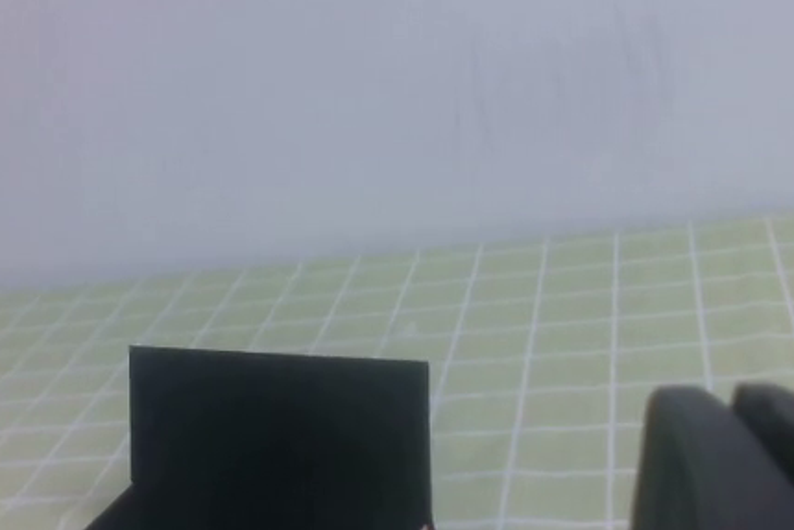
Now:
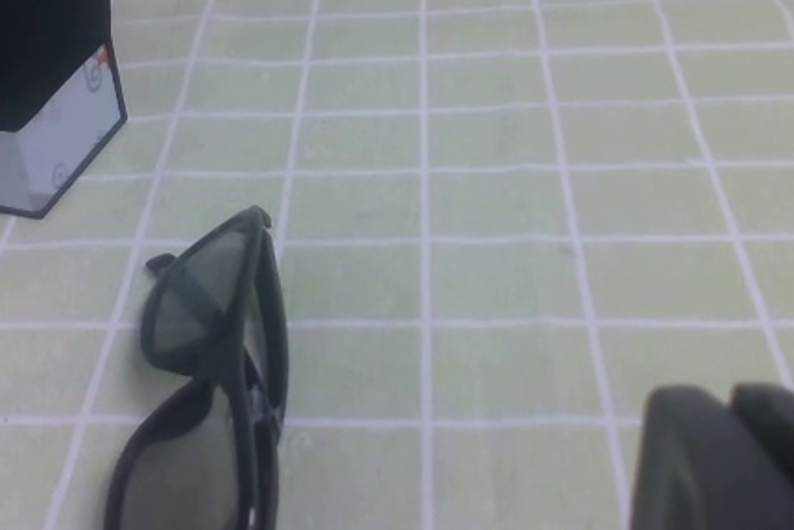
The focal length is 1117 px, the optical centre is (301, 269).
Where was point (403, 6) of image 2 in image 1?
hidden
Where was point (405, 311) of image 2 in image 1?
out of view
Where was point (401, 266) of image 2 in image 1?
out of view
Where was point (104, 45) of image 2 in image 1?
[426, 525]
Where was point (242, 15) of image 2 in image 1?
[543, 469]
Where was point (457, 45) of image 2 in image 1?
hidden
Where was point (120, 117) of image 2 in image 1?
out of view
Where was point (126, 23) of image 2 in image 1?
[437, 477]
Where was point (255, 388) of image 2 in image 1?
out of view
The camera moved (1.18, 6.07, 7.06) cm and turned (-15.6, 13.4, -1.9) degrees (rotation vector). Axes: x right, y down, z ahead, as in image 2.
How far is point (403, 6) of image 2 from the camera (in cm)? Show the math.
In image 1: hidden, so can't triangulate
Depth: about 50.7 cm
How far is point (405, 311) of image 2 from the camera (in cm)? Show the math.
In image 1: out of view, so can't triangulate
Depth: about 35.3 cm
